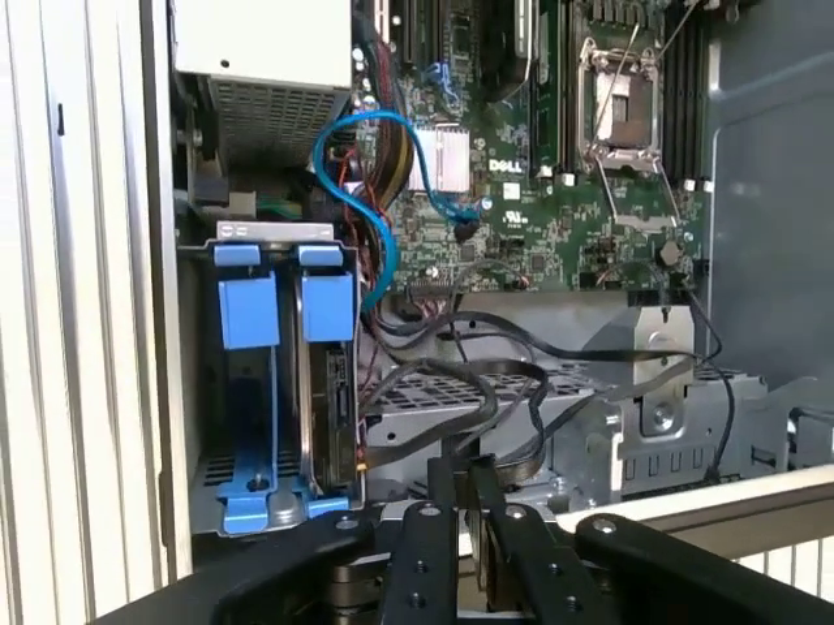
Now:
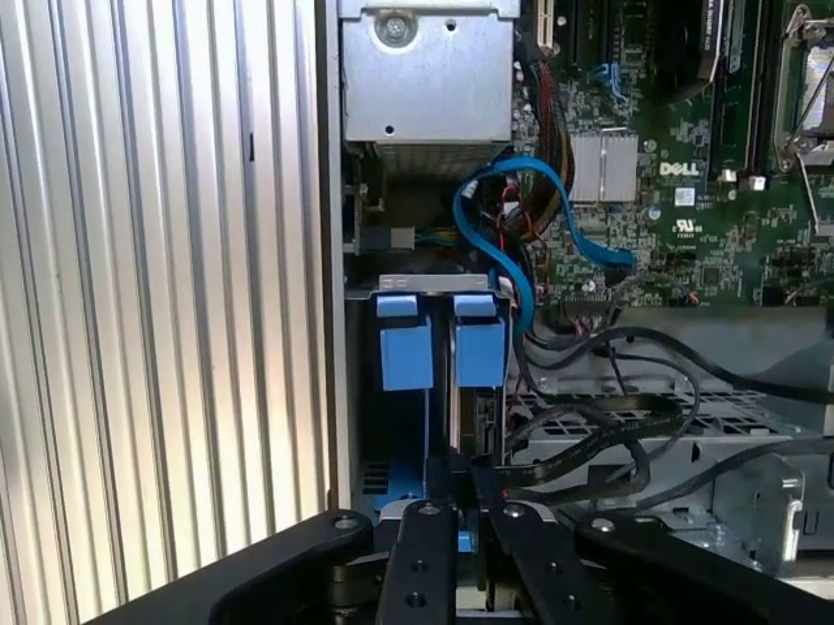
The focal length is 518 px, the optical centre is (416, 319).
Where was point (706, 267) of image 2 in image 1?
[533, 255]
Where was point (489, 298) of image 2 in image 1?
[335, 249]
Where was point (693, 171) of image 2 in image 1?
[517, 168]
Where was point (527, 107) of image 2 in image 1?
[367, 98]
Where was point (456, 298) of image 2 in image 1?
[301, 248]
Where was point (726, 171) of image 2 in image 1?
[543, 167]
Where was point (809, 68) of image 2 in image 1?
[599, 88]
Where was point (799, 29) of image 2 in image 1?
[589, 56]
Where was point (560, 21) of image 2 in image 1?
[395, 20]
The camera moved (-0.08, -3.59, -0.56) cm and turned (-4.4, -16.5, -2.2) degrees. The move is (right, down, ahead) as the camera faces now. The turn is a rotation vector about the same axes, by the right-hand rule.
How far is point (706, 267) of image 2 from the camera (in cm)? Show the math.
Same point in image 1: (533, 255)
Lens distortion: small
Without the rotation = (533, 255) rotated by (4.4, 16.5, 2.2) degrees = (712, 212)
Parallax in y = 212 - 267 = -55 px
Pixels from centre = 212 - 319 = -107 px
Depth = (focal length * move down - pixels from centre * move ahead) / parallax = (518 * (-3.59) - (-107) * (-0.56)) / (-55) = (-1859.62 - 59.92) / (-55) = -1919.54 / (-55) = 34.9 cm
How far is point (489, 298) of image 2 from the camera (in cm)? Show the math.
Same point in image 1: (335, 249)
Lens distortion: small
Without the rotation = (335, 249) rotated by (4.4, 16.5, 2.2) degrees = (489, 208)
Parallax in y = 208 - 298 = -90 px
Pixels from centre = 208 - 319 = -111 px
Depth = (focal length * move down - pixels from centre * move ahead) / parallax = (518 * (-3.59) - (-111) * (-0.56)) / (-90) = (-1859.62 - 62.16) / (-90) = -1921.78 / (-90) = 21.4 cm
